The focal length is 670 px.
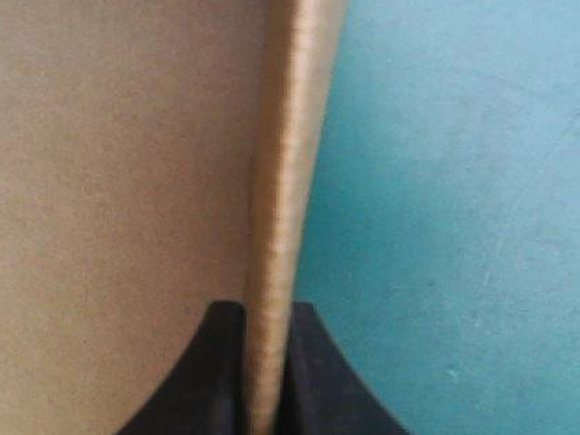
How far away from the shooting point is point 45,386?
201mm

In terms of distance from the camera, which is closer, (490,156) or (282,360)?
(282,360)

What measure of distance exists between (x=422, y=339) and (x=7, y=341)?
120 mm

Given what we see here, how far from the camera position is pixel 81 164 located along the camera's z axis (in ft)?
0.594

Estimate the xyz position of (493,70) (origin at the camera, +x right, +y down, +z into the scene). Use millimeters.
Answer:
(55, -40, 186)

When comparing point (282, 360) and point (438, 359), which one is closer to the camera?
point (282, 360)

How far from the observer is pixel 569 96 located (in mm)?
187

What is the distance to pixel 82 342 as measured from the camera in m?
0.197

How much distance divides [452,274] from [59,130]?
11.6 cm

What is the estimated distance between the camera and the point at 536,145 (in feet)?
0.622

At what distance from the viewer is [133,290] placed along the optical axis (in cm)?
19.2

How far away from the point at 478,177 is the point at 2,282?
0.450 ft

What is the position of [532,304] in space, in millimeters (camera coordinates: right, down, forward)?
(68, 24, 197)

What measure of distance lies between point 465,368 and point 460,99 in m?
0.077

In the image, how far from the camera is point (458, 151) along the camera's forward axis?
7.47 inches

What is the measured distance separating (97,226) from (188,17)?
0.205ft

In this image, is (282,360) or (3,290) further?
(3,290)

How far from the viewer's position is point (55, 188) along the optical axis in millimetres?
182

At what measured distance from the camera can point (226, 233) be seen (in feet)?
0.614

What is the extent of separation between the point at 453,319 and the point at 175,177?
8.9cm

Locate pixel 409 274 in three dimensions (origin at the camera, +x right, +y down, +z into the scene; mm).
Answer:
(34, 16, 197)
